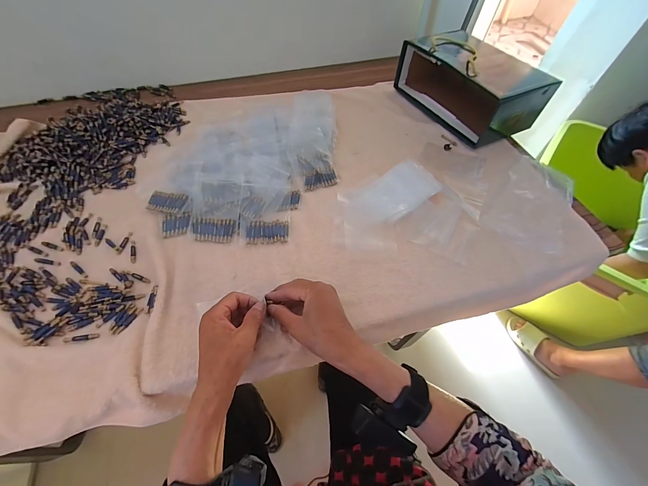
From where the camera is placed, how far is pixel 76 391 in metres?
0.328

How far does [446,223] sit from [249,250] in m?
0.315

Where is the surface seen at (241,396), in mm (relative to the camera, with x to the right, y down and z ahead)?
(-164, 305, 569)

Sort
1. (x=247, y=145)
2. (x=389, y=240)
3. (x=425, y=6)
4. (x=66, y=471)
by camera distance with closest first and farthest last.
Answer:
(x=389, y=240) → (x=247, y=145) → (x=66, y=471) → (x=425, y=6)

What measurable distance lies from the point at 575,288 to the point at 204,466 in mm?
1183

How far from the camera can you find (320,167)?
527 millimetres

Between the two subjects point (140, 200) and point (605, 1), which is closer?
point (140, 200)

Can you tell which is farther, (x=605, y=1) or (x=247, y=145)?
(x=605, y=1)

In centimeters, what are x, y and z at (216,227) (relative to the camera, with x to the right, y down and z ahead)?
(-17.2, -2.6, 45.9)

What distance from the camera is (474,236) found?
0.458 meters

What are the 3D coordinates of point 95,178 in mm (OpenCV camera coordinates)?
(-415, -117, 519)

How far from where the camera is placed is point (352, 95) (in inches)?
25.74

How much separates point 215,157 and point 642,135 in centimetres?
117.5

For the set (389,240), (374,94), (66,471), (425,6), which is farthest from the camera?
(425,6)

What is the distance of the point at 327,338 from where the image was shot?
317 millimetres

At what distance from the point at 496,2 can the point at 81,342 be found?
259.6cm

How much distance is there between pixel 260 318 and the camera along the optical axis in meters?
0.338

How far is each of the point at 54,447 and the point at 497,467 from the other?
1.167 m

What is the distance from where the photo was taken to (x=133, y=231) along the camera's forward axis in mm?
458

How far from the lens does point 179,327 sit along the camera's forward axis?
37.4cm

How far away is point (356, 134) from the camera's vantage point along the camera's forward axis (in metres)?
0.601

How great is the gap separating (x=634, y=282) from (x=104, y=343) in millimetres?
1230

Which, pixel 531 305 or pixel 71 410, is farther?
pixel 531 305
